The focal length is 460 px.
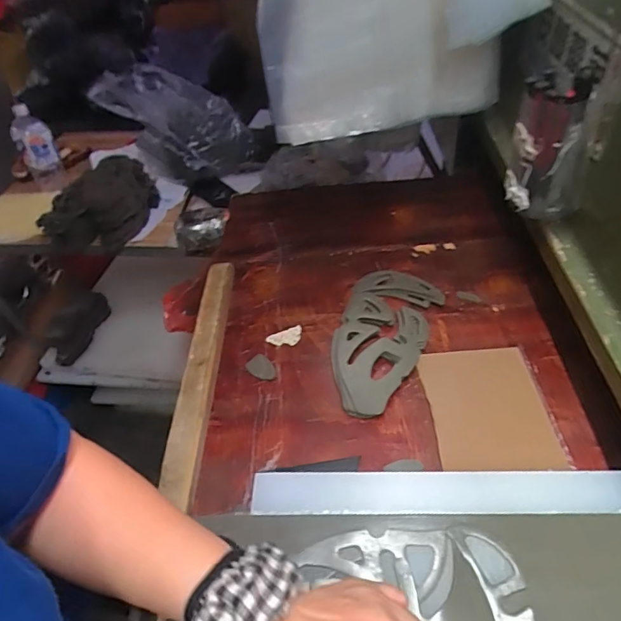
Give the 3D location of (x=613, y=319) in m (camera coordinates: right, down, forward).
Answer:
(0.274, 0.008, 0.419)

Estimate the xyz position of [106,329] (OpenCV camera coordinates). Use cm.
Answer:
(-63.1, 6.0, 143.6)

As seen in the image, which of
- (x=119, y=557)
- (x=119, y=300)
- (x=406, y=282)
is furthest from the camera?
(x=119, y=300)

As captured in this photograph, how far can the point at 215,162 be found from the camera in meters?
1.148

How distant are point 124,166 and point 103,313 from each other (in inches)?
22.49

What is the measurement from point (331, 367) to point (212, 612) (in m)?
0.295

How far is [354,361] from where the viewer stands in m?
0.534

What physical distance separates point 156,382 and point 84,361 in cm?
22.2

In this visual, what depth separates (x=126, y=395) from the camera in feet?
4.643

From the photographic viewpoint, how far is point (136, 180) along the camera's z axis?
107.4cm

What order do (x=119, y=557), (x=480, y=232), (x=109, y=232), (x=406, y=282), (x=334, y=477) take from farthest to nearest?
(x=109, y=232)
(x=480, y=232)
(x=406, y=282)
(x=334, y=477)
(x=119, y=557)

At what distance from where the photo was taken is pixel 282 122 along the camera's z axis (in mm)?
557

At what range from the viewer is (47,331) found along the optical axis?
1285mm

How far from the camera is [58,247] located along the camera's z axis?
1067 millimetres

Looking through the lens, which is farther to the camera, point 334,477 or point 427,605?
point 334,477

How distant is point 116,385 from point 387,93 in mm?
1176

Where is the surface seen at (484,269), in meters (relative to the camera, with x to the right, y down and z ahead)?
(0.237, -0.056, 0.631)

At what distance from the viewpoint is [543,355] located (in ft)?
1.715

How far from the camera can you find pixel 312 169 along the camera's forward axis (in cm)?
92.1

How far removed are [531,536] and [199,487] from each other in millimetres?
302

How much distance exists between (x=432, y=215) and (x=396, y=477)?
1.471 feet

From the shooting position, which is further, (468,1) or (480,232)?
(480,232)
